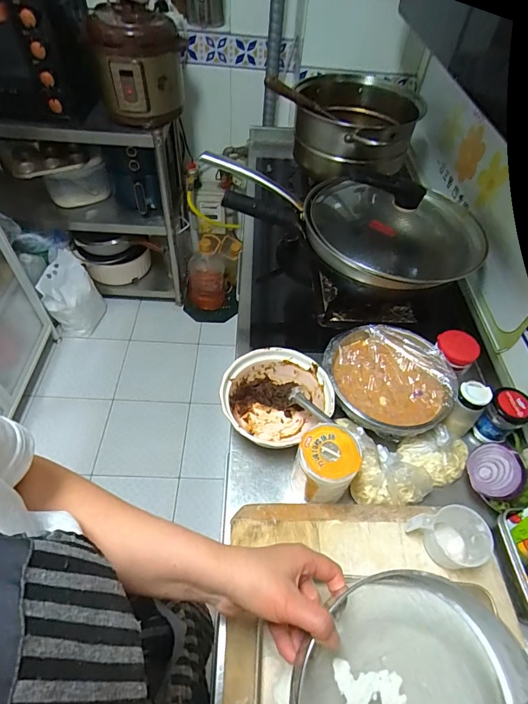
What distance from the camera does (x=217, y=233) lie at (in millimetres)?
1765

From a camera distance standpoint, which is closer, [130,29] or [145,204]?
[130,29]

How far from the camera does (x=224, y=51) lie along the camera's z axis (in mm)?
1441

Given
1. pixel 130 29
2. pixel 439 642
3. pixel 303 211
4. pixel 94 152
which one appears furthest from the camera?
pixel 94 152

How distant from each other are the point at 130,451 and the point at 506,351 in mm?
1237

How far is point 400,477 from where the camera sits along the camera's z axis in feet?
1.94

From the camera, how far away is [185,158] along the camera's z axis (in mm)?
1576

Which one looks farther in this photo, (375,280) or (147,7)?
(147,7)

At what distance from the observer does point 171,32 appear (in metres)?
1.26

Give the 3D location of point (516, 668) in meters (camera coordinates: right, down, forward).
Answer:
(0.211, 0.264, 0.329)

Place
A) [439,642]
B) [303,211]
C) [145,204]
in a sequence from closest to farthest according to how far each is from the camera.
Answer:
[439,642] → [303,211] → [145,204]

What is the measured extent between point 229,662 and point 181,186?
5.166 ft

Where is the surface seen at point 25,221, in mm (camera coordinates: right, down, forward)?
(-959, -523, 1581)

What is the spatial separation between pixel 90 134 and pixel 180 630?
4.712 ft

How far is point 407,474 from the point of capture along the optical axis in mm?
591

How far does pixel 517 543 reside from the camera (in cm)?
53.8

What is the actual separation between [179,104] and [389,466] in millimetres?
1316

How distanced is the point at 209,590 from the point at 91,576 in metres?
0.14

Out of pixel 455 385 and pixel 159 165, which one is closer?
pixel 455 385

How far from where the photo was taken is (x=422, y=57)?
1.20 metres

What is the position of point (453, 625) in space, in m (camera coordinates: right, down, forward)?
(0.227, 0.327, 0.471)

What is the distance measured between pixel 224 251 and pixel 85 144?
64.5cm

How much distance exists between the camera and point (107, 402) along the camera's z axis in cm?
157.1
